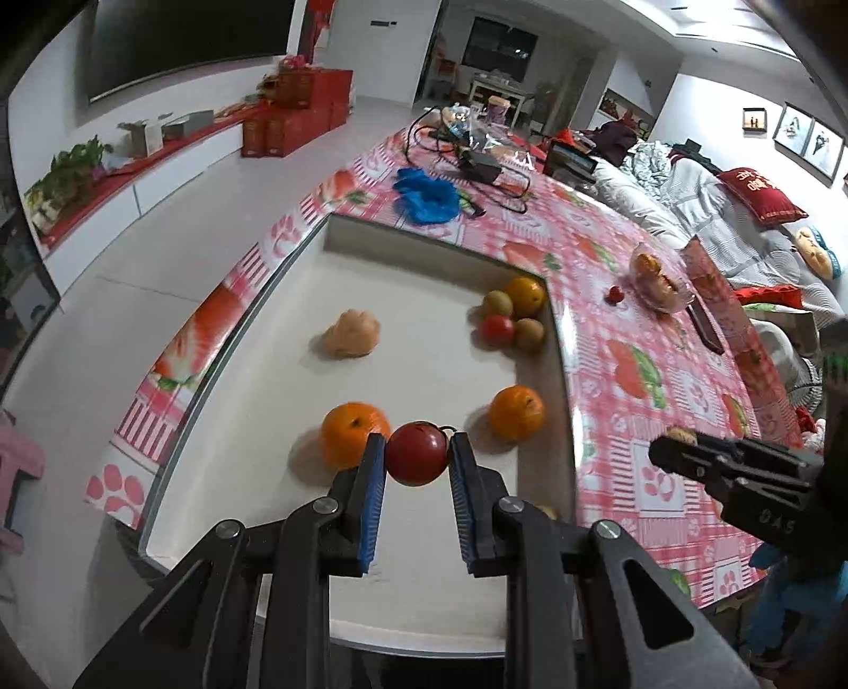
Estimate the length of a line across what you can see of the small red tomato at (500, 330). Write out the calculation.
Actual size ≈ 2.6 cm
Opposite edges: (480, 330), (514, 330)
Size in the image = 514 − 480 = 34 px
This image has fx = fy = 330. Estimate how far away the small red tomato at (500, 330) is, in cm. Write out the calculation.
Depth = focal length × actual size ÷ size in the image = 330 × 2.6 ÷ 34 = 25.2 cm
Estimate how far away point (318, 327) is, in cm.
22.5
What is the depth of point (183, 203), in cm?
115.8
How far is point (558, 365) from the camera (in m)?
0.216
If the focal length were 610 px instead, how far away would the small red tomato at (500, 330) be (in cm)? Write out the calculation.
Depth = focal length × actual size ÷ size in the image = 610 × 2.6 ÷ 34 = 46.6 cm
